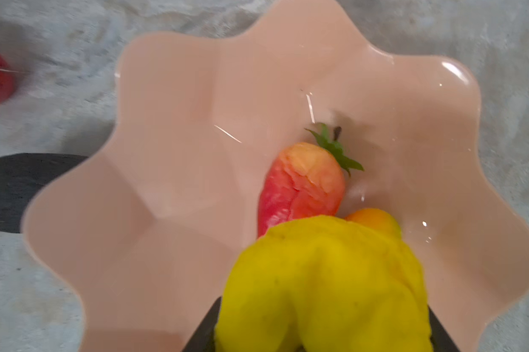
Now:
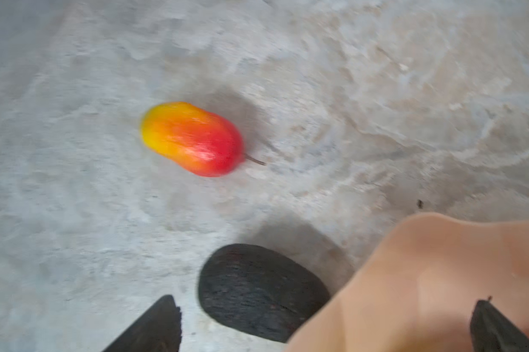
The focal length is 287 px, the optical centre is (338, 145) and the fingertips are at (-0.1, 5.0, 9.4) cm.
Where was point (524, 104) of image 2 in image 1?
out of view
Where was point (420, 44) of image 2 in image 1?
out of view
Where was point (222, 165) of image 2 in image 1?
out of view
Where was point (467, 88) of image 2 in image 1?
out of view
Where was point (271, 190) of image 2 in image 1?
[64, 104]
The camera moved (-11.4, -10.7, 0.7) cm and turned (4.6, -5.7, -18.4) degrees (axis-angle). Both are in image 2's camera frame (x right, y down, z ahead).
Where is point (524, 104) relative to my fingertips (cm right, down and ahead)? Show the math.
Match in image 1: out of view, so can't triangulate
Estimated depth ≈ 24.3 cm
Right of the camera ≈ 15.8 cm
Down from the camera ≈ -3.3 cm
From the fingertips = (right, down, depth) − fingertips = (15.8, -3.3, 24.3) − (-0.1, 5.0, 9.4) = (15.9, -8.3, 14.9) cm
Between the fingers? no
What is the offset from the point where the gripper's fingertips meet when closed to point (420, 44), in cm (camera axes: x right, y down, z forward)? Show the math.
Match in image 1: out of view, so can't triangulate
Estimated depth ≈ 25.5 cm
Right of the camera ≈ 7.3 cm
Down from the camera ≈ -8.5 cm
From the fingertips = (right, down, depth) − fingertips = (7.3, -8.5, 25.5) − (-0.1, 5.0, 9.4) = (7.4, -13.5, 16.1) cm
Between the fingers? no
